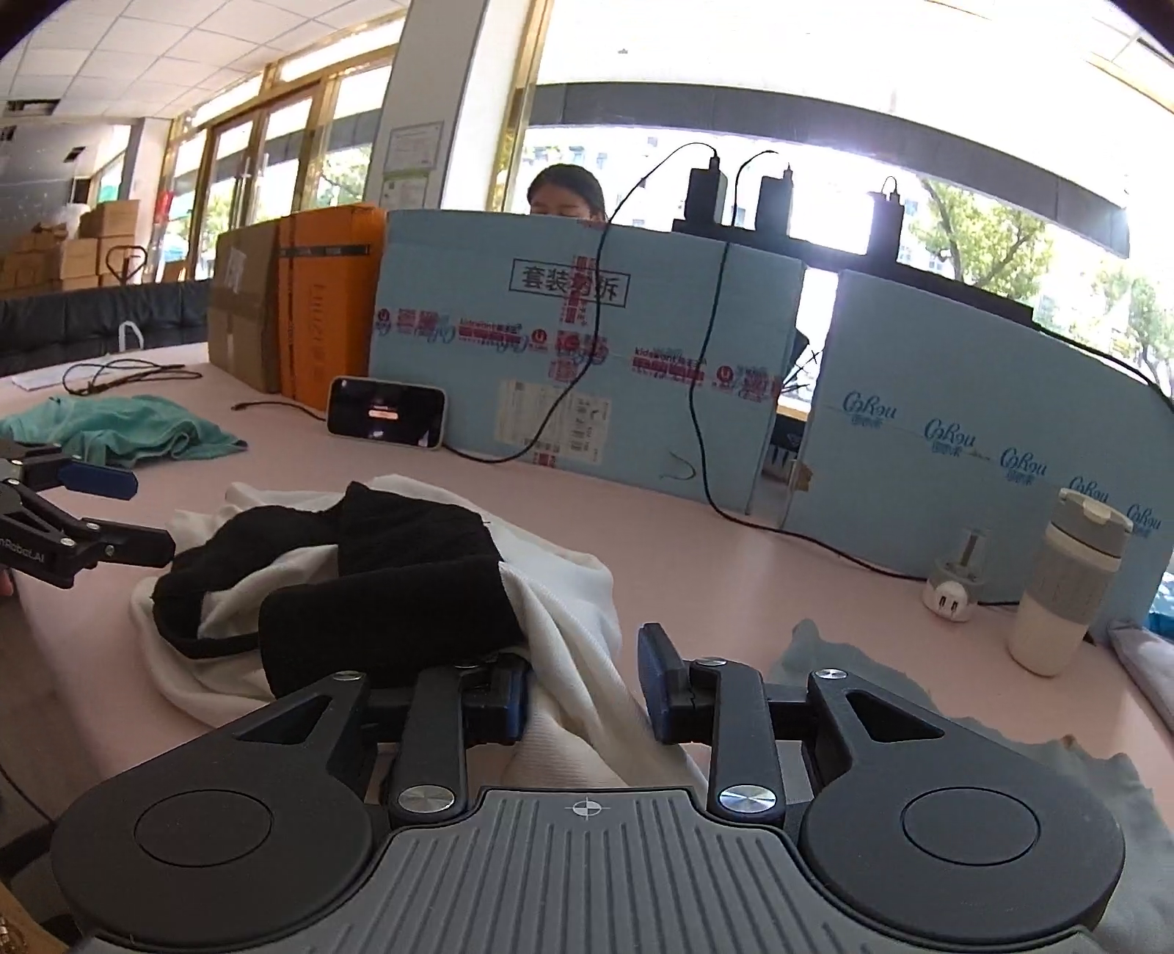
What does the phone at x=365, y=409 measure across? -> Approx. 7.1 centimeters.
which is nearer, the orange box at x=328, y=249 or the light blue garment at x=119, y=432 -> The light blue garment.
